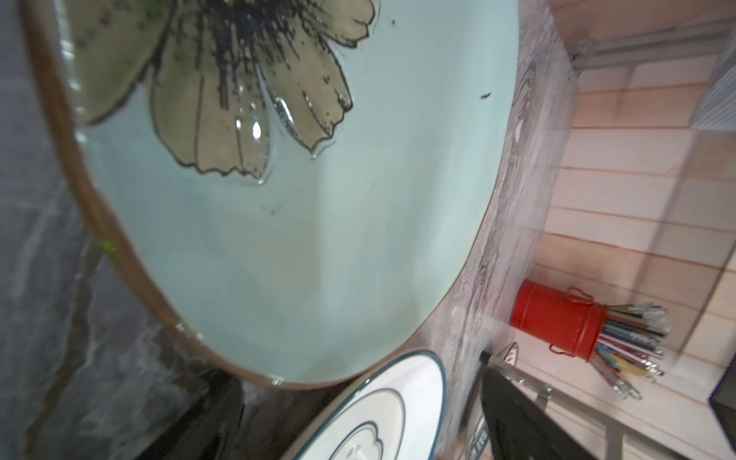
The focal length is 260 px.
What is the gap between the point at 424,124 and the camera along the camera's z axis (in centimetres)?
13.3

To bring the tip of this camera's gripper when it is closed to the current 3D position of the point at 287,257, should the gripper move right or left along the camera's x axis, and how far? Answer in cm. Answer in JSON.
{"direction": "left", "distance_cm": 2.6}

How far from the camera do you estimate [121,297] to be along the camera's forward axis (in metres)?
0.067

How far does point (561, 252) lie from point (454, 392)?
0.370 meters

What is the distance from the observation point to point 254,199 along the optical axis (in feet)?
0.268

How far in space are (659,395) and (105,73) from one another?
75.7 cm

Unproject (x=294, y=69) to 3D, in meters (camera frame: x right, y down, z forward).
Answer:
(-0.021, -0.050, 0.082)

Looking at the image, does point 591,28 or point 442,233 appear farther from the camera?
point 591,28

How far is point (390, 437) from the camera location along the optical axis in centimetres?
19.3

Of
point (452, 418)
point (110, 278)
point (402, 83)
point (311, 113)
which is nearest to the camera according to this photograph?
point (110, 278)

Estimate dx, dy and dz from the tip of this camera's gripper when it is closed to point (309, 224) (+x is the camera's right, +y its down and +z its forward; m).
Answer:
(-0.019, -0.055, 0.005)

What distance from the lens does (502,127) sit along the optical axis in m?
0.167

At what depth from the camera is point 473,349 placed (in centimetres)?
33.6

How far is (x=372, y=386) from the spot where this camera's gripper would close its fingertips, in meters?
0.051

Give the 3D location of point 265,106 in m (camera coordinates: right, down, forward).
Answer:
(-0.029, -0.037, 0.078)

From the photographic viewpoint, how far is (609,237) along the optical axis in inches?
18.19

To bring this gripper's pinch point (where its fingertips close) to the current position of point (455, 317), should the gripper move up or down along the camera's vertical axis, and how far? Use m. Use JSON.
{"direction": "down", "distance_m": 0.024}

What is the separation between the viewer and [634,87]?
0.420 m

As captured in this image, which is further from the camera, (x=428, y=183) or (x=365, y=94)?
(x=428, y=183)

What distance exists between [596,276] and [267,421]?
60.7 cm

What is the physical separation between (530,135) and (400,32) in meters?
0.255

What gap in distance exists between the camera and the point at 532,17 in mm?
215

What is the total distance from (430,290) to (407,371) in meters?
0.052

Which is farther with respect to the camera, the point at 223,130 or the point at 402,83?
the point at 402,83

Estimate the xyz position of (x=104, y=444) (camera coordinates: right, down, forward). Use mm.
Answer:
(-71, 54, 71)

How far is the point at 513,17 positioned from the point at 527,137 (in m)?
0.176

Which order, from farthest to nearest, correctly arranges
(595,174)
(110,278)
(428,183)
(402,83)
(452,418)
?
(595,174) → (452,418) → (428,183) → (402,83) → (110,278)
